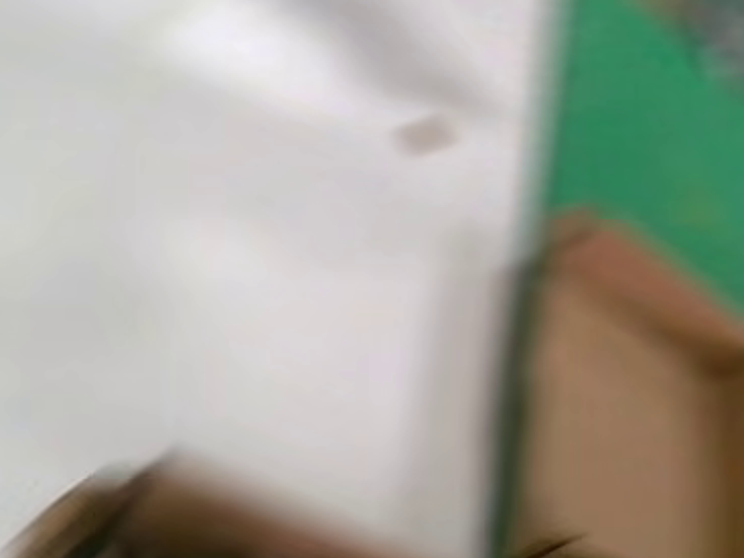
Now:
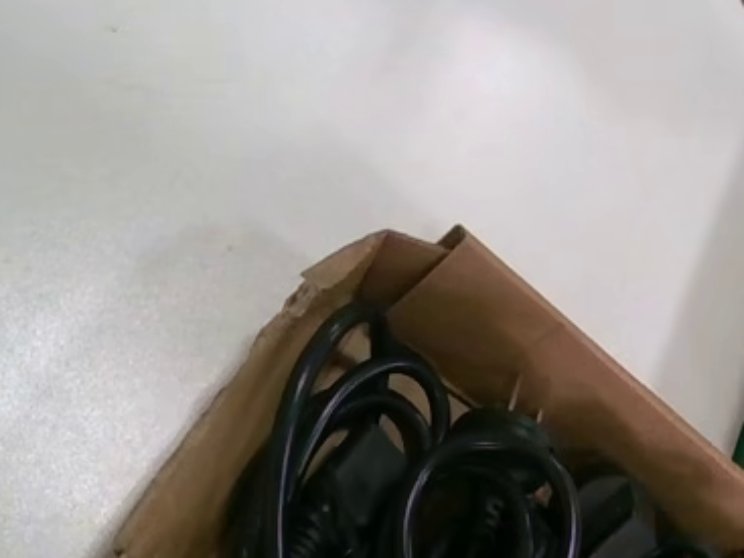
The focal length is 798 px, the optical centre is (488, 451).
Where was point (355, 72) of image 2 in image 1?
[47, 306]
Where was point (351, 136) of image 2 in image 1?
[55, 369]
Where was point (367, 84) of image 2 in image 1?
[62, 314]
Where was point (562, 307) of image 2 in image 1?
[295, 467]
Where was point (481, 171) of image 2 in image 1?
[192, 364]
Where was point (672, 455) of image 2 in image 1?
out of view
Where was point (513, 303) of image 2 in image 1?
[225, 509]
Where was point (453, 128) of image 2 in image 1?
[156, 332]
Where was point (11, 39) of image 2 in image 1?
out of view
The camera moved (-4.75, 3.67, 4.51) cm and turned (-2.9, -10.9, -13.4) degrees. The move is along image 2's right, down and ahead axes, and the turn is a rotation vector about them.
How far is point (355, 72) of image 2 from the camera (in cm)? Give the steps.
Match in image 1: (47, 306)
Lens distortion: small
Without the rotation = (47, 306) rotated by (2.9, 10.9, 13.4) degrees = (269, 201)
Shift in y = 201 - 72 = 129 px
Pixels from centre = 201 - 451 = -250 px
Depth = (focal length × move down - pixels from centre × move ahead) / shift = (798 × 3.67 - (-250) × 4.51) / 129 = (2928.66 - (-1127.5)) / 129 = 4056.16 / 129 = 31.4 cm
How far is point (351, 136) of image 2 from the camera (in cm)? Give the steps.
Match in image 1: (55, 369)
Lens distortion: small
Without the rotation = (55, 369) rotated by (2.9, 10.9, 13.4) degrees = (263, 261)
Shift in y = 261 - 136 = 125 px
Pixels from centre = 261 - 451 = -190 px
Depth = (focal length × move down - pixels from centre × move ahead) / shift = (798 × 3.67 - (-190) × 4.51) / 125 = (2928.66 - (-856.9)) / 125 = 3785.56 / 125 = 30.3 cm
